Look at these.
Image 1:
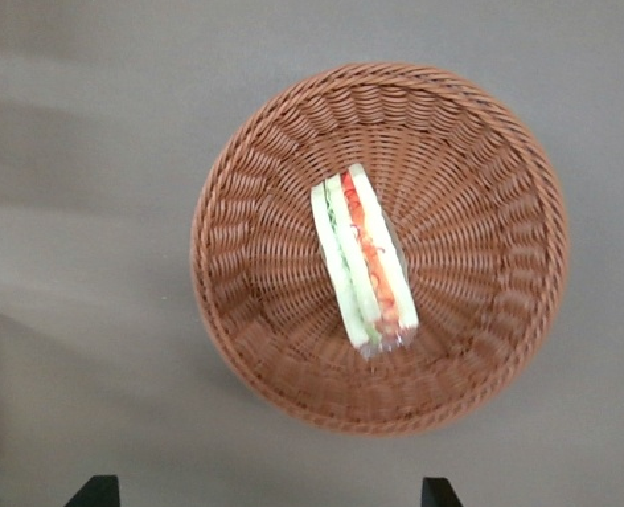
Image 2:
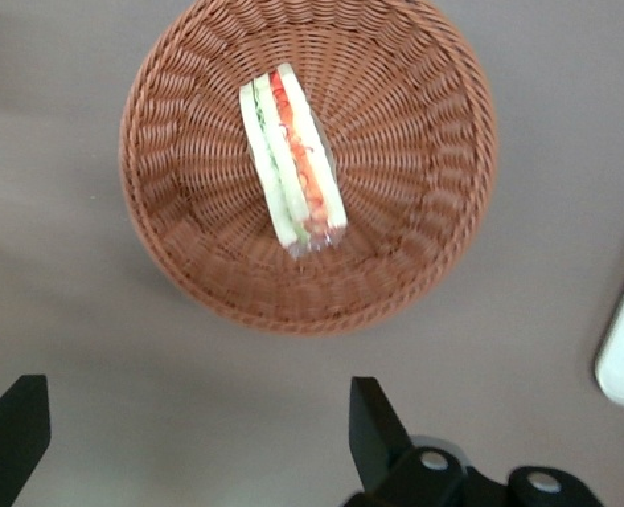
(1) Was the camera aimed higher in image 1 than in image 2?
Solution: yes
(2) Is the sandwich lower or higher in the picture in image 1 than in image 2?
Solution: lower
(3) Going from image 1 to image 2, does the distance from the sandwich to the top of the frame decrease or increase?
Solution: decrease
